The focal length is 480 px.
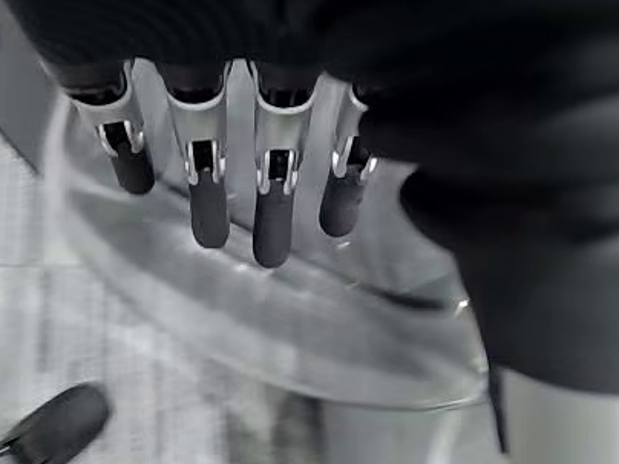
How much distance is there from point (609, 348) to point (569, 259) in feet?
0.046

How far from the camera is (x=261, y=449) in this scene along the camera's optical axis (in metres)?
0.583

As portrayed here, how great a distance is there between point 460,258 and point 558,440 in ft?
0.106

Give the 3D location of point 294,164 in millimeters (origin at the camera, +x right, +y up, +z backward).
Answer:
(-5, 22, -161)

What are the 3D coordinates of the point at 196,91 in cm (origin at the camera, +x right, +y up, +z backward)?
(-3.0, 3.8, -12.8)

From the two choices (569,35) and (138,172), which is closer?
(569,35)

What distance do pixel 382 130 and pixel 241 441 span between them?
57.6 cm

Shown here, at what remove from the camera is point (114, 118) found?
13.0 centimetres

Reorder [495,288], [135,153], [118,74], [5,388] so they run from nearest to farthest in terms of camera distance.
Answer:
[495,288]
[118,74]
[135,153]
[5,388]

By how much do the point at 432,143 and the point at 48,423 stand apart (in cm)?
49.2

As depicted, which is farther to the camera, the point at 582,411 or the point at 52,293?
the point at 52,293

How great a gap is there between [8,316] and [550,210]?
58.9cm

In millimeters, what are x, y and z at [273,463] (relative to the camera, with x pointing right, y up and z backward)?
(-45, -291, -584)

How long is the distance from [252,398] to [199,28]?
572mm

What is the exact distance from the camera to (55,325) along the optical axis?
1.729 ft

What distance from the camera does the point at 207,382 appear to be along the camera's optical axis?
57.9 cm

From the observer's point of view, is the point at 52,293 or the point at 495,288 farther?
the point at 52,293

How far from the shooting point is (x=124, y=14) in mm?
80

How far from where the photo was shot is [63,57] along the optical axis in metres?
0.093

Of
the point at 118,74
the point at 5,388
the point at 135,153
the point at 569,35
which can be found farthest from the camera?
the point at 5,388

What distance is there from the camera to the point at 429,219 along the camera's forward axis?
83 millimetres

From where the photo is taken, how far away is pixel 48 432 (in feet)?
1.391

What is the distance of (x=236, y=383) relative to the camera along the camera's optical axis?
591 mm
